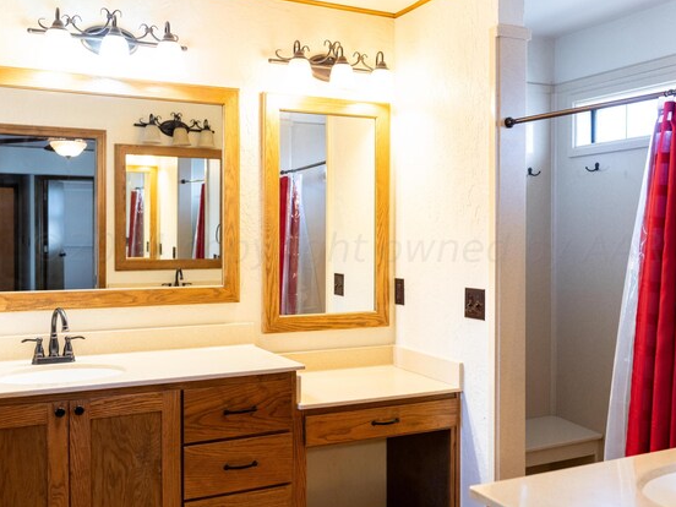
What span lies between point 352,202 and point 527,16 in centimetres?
134

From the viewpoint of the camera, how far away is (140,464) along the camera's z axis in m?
2.25

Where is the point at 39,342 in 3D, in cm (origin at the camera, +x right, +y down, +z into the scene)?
(-108, 32, 252)

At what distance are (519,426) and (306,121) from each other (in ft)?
5.14

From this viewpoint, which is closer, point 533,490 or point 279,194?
point 533,490

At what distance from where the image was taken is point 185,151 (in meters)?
2.85

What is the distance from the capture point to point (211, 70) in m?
2.88

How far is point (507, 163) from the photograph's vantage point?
2583 millimetres

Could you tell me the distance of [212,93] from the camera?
287cm

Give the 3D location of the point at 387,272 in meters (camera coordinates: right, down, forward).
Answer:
(0.23, 0.09, 3.26)

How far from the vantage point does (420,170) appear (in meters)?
3.06

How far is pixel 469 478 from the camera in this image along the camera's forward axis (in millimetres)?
2754

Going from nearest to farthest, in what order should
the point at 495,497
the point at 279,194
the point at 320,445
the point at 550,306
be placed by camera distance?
the point at 495,497 < the point at 320,445 < the point at 279,194 < the point at 550,306

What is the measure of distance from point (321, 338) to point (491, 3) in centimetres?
158

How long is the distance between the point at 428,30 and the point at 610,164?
1.31 m

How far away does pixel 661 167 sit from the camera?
2210 mm

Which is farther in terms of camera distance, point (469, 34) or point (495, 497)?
point (469, 34)

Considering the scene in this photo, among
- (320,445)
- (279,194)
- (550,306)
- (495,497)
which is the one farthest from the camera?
(550,306)

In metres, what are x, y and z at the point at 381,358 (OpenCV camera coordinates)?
(0.21, 0.49, 3.25)

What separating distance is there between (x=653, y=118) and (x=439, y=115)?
4.06ft

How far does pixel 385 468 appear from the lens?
3299 millimetres

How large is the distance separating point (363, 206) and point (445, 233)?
1.56 ft
